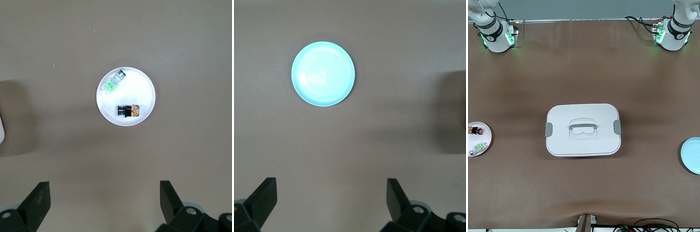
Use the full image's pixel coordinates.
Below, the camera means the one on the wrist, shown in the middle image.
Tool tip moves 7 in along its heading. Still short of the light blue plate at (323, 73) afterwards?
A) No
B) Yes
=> B)
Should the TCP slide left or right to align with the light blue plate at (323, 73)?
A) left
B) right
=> A)
